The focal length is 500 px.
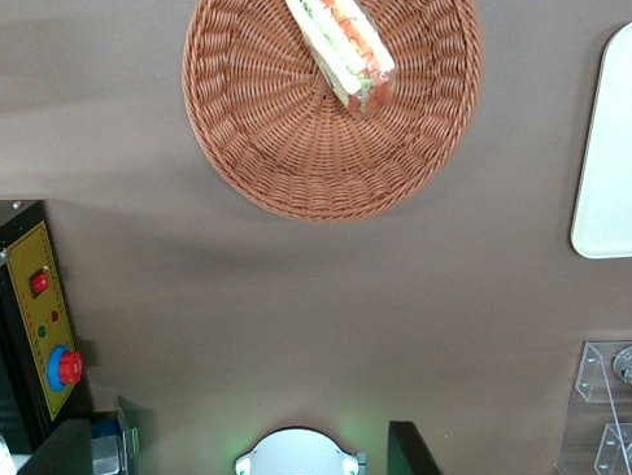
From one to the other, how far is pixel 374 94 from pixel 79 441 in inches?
14.59

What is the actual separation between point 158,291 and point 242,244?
13.1 cm

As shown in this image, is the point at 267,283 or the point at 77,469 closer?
the point at 77,469

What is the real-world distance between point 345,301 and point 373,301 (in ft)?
0.12

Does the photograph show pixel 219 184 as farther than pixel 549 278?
No

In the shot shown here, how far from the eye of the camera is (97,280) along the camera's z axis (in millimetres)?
638

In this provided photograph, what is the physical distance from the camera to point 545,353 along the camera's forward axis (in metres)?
0.70

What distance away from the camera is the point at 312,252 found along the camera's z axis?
2.078 ft

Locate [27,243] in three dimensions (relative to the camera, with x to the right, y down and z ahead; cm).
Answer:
(-32.5, 0.6, 54.5)

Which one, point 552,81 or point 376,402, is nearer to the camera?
point 552,81

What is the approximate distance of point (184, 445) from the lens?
0.74 m

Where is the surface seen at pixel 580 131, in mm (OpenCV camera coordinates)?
(296, -118, 591)

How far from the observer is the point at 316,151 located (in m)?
0.57

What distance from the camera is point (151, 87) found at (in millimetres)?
554

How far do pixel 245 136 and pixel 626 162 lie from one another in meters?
0.43

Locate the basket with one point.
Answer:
(253, 144)

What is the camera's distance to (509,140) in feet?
1.94

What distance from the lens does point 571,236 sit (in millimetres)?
634
